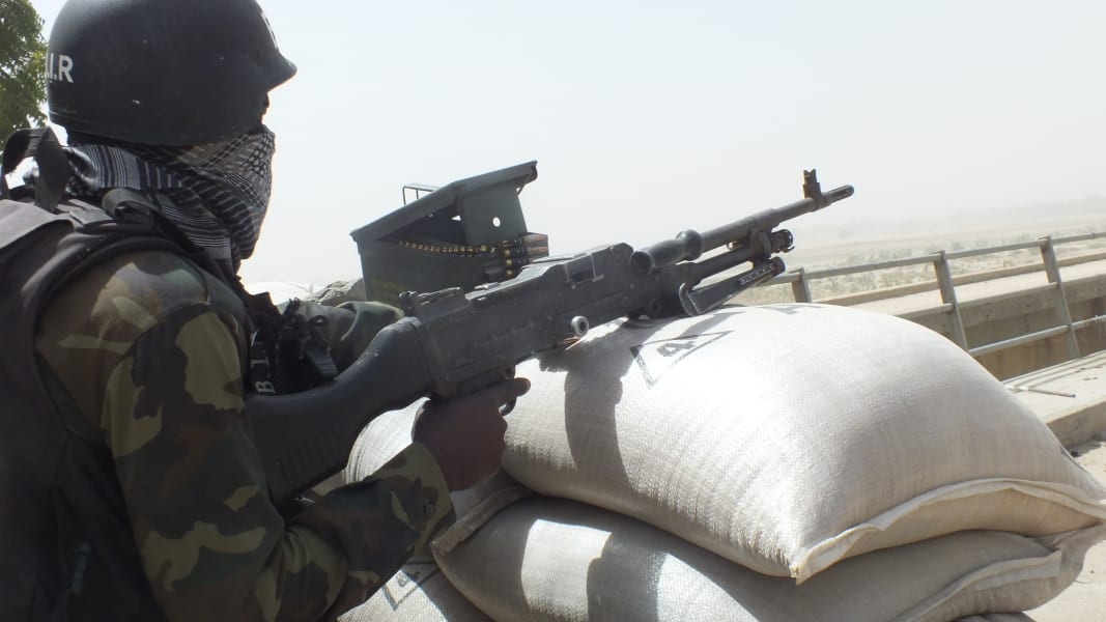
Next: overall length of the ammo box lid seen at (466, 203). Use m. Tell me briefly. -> It's 0.34 metres long.
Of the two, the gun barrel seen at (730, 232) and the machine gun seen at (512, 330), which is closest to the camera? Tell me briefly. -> The machine gun is closest.
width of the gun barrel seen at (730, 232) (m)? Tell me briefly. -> Just about 0.03 metres.
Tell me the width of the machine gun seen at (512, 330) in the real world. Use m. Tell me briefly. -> The machine gun seen at (512, 330): about 0.11 metres.
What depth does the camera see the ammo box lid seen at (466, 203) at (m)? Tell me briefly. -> I'd say 2.33 metres.
